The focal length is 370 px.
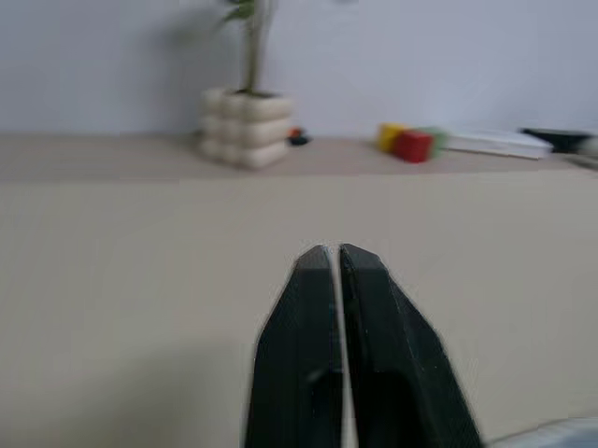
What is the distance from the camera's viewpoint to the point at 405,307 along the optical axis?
0.231 ft

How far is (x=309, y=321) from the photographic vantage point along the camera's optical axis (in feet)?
0.22

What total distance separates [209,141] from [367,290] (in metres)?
0.40

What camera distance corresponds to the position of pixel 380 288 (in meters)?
0.07

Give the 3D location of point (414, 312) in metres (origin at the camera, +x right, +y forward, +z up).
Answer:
(0.022, 0.071, -0.017)

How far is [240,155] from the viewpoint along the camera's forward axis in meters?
0.43

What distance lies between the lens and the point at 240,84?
0.53 metres

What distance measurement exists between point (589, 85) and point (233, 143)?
2.909 feet

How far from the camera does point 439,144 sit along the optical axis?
0.60 m

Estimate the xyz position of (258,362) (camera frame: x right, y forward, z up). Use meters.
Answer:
(-0.007, 0.062, -0.023)

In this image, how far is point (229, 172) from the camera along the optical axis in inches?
16.30

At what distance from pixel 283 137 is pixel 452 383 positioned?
0.43 metres

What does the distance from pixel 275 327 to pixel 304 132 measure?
57.6cm

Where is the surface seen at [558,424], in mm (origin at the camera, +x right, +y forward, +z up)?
(104, 145, -79)

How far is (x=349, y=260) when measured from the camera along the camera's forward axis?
0.08 meters

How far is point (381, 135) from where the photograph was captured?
0.59m
